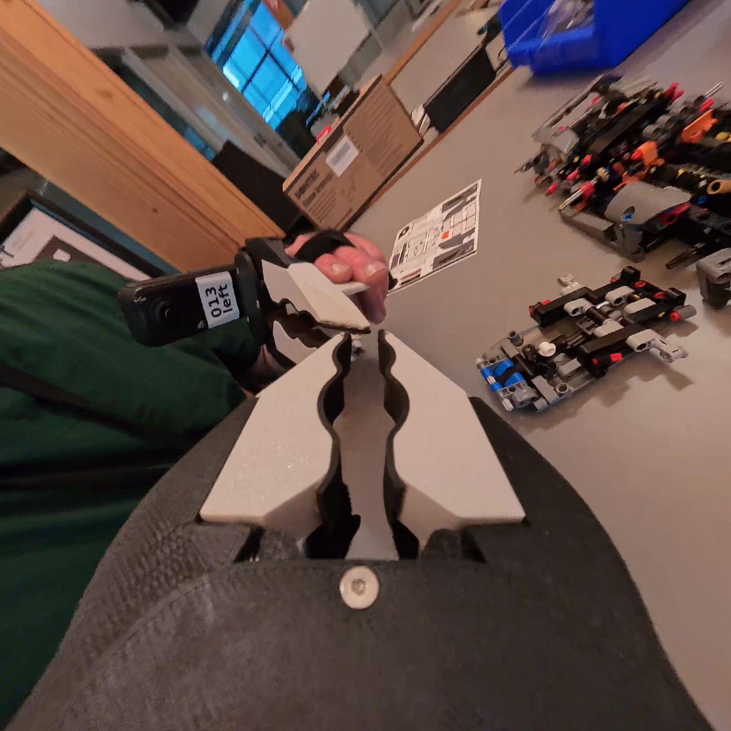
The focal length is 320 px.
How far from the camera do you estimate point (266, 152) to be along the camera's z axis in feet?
15.43

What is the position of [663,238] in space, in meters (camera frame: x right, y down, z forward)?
(0.211, -0.090, 0.228)

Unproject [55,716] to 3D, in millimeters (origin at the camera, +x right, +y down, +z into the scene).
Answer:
(-39, 44, 40)

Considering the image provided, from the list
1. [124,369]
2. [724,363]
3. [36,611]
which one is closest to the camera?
[724,363]

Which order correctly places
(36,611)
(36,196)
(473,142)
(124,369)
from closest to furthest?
(36,611)
(124,369)
(473,142)
(36,196)

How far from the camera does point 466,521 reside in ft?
0.21

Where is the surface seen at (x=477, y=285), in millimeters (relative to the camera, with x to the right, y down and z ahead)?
(120, -86, 343)

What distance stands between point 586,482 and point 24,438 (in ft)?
1.30

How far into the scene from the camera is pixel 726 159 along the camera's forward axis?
19.4 cm

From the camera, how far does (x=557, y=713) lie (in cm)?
3.8

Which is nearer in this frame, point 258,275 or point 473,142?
point 258,275

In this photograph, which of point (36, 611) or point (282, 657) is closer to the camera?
point (282, 657)

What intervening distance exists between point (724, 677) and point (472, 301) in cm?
28.1

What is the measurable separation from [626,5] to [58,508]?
0.71m

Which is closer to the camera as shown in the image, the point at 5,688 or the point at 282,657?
the point at 282,657

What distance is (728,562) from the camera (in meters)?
0.14

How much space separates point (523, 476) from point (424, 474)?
0.072 feet

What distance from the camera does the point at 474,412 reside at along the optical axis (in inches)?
3.51

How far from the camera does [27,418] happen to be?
0.835 ft

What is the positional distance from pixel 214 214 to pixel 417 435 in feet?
2.37

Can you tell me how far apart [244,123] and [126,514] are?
576.8cm

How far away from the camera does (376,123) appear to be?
0.64m

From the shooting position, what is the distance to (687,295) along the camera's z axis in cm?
20.3
